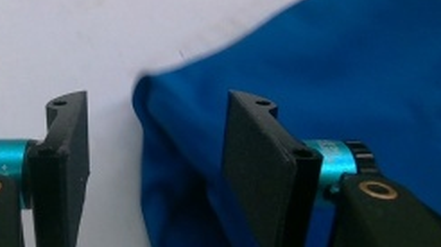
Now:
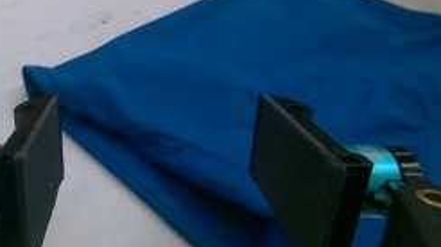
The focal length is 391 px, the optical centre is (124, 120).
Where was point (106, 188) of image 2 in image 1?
out of view
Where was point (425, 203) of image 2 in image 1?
on the gripper
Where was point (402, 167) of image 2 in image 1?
on the gripper
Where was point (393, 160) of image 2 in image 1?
on the gripper
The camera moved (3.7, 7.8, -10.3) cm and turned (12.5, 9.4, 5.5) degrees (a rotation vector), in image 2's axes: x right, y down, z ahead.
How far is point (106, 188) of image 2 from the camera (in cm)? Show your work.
In image 1: out of view, so can't triangulate
Depth ≈ 19.4 cm
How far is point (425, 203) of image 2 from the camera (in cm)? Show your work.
In image 1: it moves with the camera, so can't triangulate
Depth ≈ 6.8 cm
